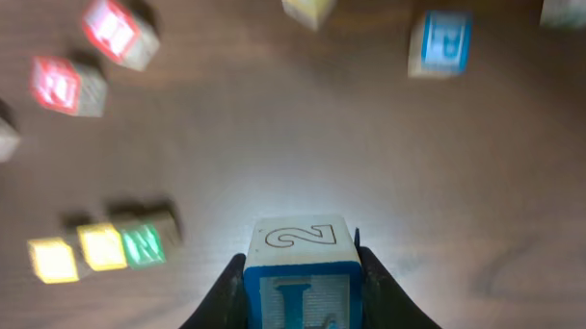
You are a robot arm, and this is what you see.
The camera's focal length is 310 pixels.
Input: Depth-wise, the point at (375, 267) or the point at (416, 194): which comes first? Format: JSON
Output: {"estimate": "point at (375, 267)"}
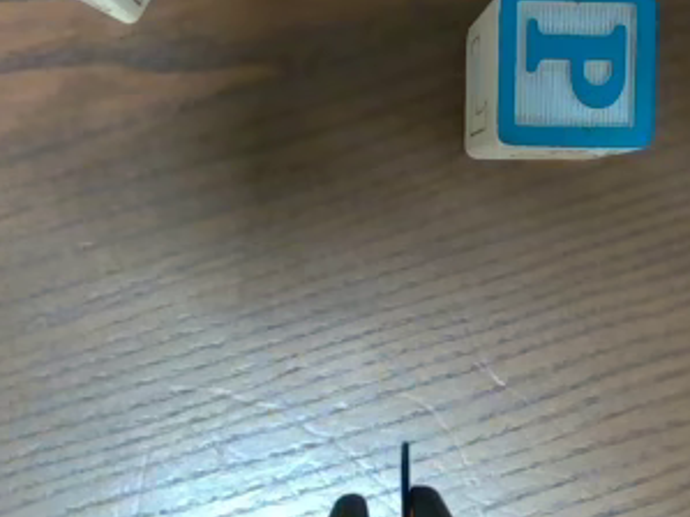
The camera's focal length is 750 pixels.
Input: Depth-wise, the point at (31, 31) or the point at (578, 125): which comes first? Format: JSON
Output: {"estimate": "point at (578, 125)"}
